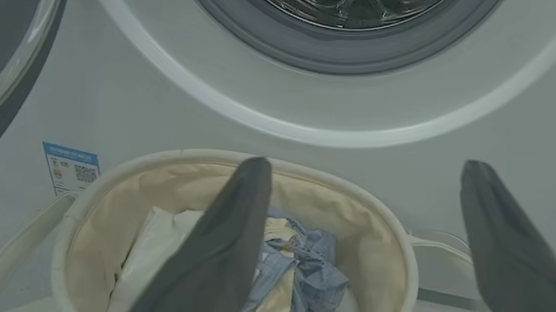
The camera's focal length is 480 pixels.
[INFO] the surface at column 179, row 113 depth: 53 centimeters
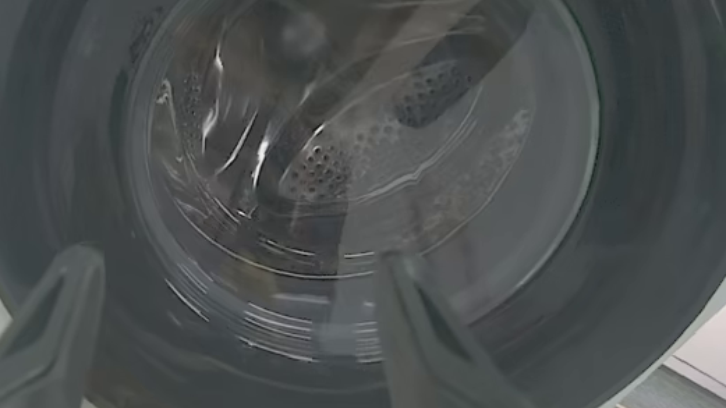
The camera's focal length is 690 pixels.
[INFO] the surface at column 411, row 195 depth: 51 centimeters
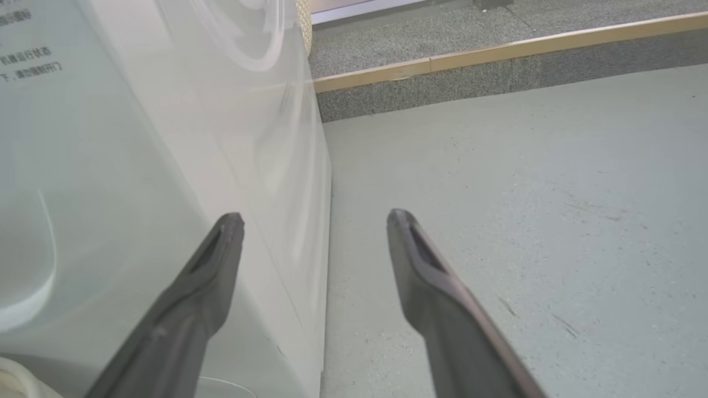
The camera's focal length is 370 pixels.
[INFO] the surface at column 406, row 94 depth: 86 centimeters
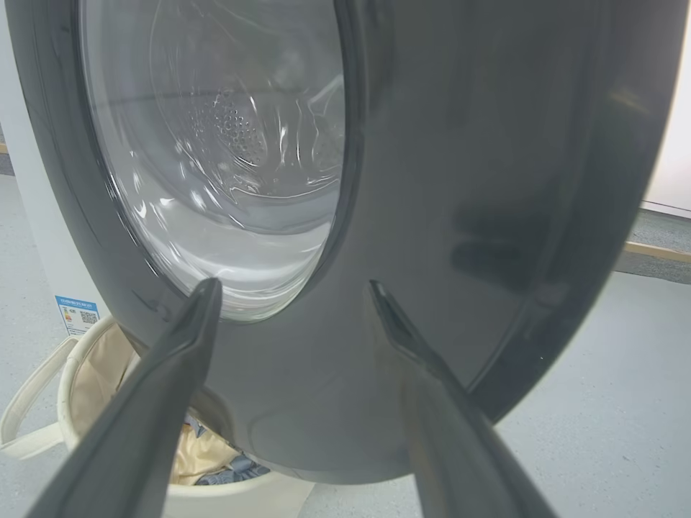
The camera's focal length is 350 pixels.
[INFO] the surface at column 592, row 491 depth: 61 centimeters
